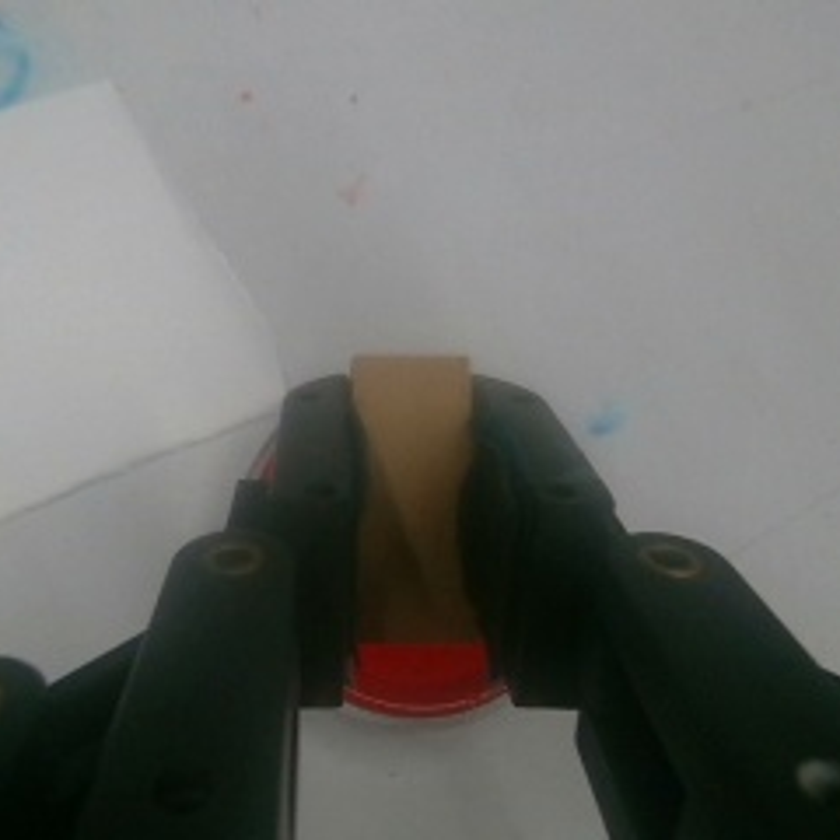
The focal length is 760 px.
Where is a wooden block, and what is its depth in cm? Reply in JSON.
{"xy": [411, 393], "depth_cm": 9.7}
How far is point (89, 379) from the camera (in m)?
0.187
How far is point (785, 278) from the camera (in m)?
0.237
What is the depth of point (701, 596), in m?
0.067
